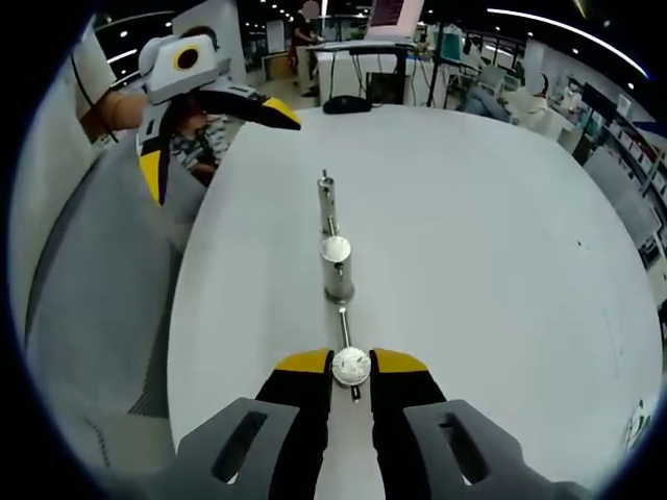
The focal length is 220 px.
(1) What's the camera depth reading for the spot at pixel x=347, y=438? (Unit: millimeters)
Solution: 118 mm
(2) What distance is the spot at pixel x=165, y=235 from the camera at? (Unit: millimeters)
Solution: 232 mm
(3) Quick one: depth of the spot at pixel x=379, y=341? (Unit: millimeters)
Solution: 162 mm
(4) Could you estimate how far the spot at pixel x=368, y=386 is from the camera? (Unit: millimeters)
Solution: 142 mm
